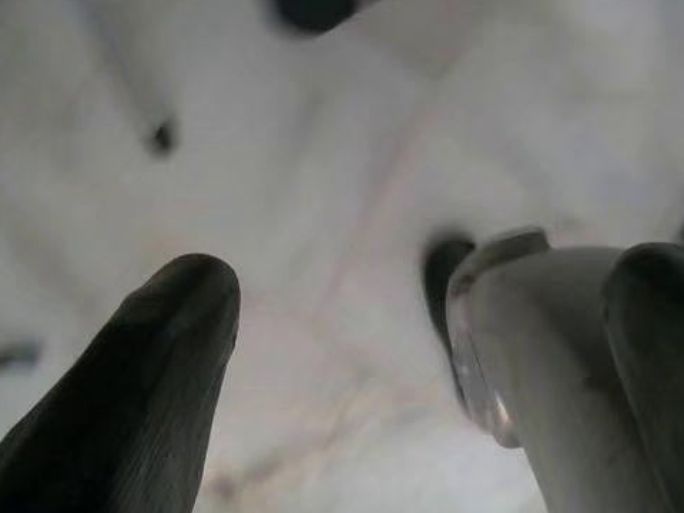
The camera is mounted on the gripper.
[request] At what distance from the camera does the spot at pixel (452,255) appear in inches? Digits only.
[reply] 22.8
[request] Estimate depth: the spot at pixel (656,230). Answer in inches. Digits only.
[reply] 21.8
[request] How far back from the spot at pixel (619,264) is the spot at pixel (163,195) along the optical axis in inches? Digits only.
[reply] 20.6
[request] Please determine how far apart the spot at pixel (656,230) and the spot at pixel (163,195) are. Answer in inches. Digits only.
[reply] 20.2
